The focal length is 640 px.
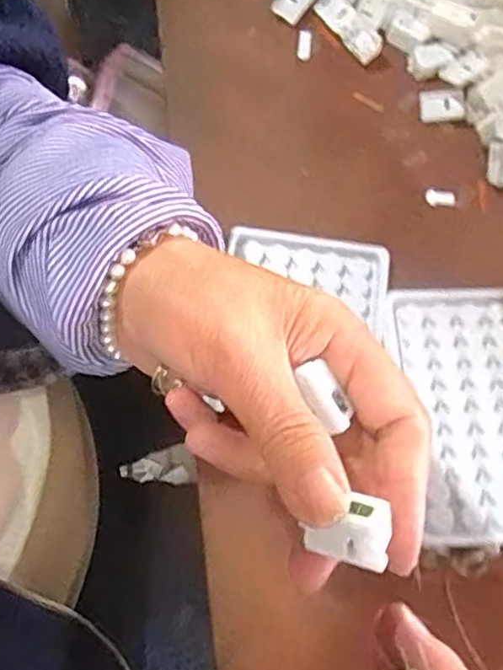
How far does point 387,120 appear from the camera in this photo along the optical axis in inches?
16.45

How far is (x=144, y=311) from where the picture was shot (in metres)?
0.236

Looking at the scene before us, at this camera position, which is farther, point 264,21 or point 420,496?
point 264,21

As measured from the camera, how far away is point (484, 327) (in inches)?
14.19

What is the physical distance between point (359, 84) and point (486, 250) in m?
0.140

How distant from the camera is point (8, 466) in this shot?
13.49 inches

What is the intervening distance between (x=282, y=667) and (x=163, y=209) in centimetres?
22.5

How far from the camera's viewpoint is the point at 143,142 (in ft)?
0.985

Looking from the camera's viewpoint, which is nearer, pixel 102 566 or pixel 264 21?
pixel 264 21

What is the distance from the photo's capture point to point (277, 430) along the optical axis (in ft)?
0.702

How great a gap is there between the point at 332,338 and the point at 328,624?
164mm

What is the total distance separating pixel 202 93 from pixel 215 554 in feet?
0.950

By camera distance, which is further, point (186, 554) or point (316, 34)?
point (186, 554)

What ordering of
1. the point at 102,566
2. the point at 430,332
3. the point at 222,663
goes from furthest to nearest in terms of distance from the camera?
1. the point at 102,566
2. the point at 430,332
3. the point at 222,663

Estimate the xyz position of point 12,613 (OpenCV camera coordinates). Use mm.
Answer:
(-117, 135, 317)

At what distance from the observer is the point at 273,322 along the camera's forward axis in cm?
22.9

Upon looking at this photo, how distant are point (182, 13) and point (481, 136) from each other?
0.226 metres

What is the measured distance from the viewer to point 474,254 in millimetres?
391

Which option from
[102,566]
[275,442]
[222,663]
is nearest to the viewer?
[275,442]

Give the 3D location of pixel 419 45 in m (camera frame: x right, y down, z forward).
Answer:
(0.113, -0.197, 0.423)

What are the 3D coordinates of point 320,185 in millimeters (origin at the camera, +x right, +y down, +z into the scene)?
(44, -96, 403)

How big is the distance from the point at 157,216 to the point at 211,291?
0.039 meters

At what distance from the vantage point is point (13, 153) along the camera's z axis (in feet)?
0.945
